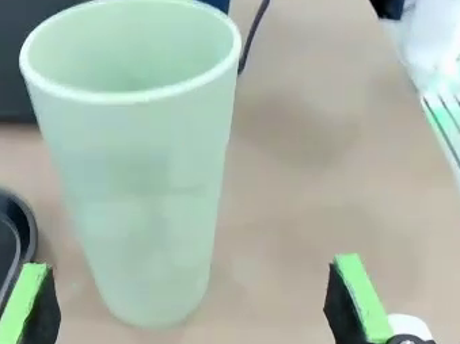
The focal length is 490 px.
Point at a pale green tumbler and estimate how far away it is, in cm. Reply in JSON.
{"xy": [130, 75], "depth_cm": 24.2}
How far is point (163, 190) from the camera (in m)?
0.186
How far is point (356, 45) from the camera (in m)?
0.523
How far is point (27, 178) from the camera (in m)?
0.356
